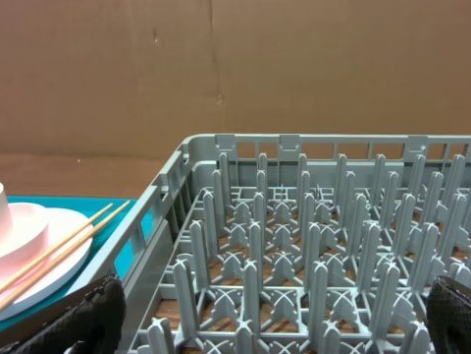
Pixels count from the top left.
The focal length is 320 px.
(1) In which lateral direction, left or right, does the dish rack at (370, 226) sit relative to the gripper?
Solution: Looks like right.
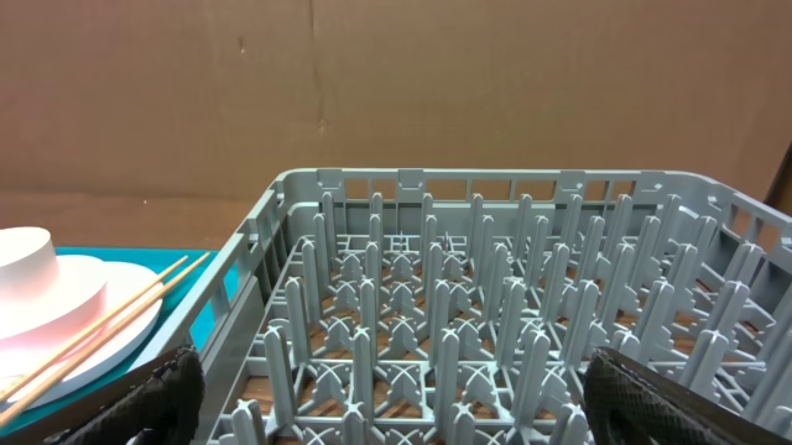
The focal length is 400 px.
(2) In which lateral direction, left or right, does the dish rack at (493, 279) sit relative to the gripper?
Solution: Looks like right.
